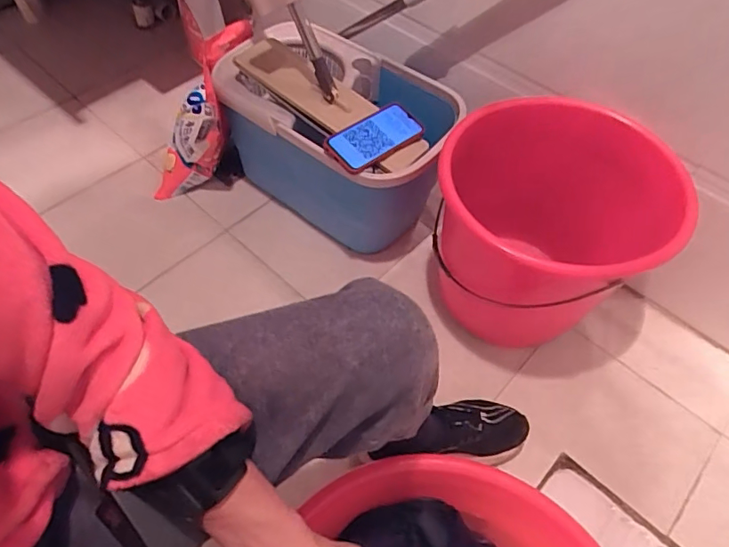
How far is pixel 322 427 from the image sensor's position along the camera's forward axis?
0.39 m

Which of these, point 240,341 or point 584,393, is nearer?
point 240,341

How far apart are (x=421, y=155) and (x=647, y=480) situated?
25.20 inches

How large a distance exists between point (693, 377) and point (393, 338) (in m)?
0.80

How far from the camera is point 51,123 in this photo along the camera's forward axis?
50.96 inches

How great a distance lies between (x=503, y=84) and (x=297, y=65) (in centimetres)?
38.8

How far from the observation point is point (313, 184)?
3.388 ft

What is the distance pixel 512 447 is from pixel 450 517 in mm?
174

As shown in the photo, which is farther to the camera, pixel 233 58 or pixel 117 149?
pixel 117 149

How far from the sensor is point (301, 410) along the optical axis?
38.3cm

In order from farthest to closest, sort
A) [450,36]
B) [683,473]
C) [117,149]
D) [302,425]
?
1. [117,149]
2. [450,36]
3. [683,473]
4. [302,425]

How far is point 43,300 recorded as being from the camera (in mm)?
295

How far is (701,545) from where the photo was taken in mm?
782

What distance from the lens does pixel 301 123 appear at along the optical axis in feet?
2.86

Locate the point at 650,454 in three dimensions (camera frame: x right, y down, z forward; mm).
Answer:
(472, 300, 861)

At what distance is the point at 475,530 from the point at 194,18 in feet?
4.13

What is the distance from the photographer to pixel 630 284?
1.02 m

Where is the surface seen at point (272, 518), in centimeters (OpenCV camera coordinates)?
(-6.7, 17.7, 37.0)

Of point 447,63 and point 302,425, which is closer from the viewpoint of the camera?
point 302,425

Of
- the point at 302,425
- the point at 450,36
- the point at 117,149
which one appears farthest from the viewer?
the point at 117,149

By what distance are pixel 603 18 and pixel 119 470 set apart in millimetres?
873

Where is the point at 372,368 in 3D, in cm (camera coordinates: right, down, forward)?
(0.6, 7.0, 37.5)

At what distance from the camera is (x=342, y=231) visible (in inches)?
41.24
